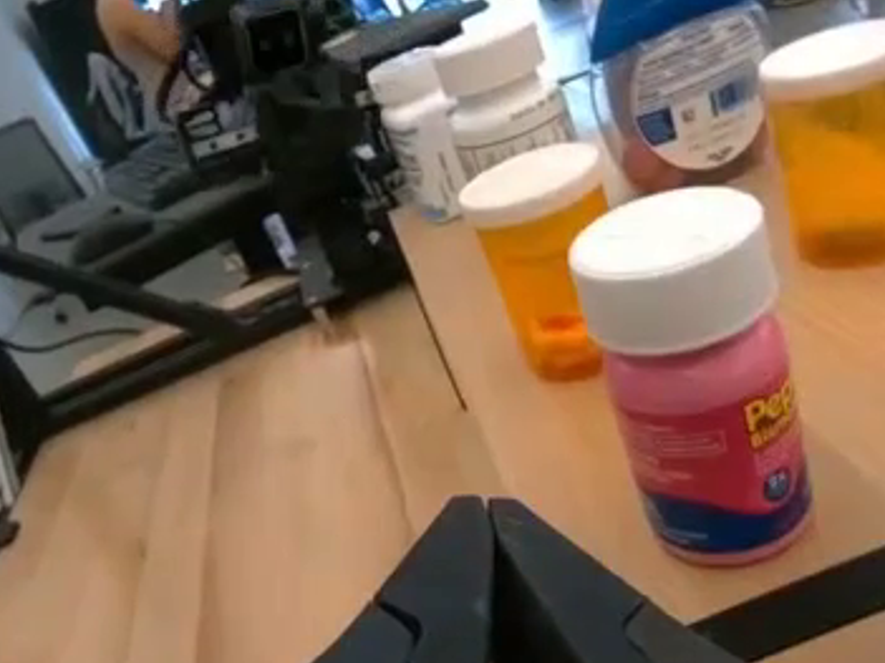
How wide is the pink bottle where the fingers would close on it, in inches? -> 1.4
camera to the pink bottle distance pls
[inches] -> 6.1
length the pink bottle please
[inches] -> 3.2
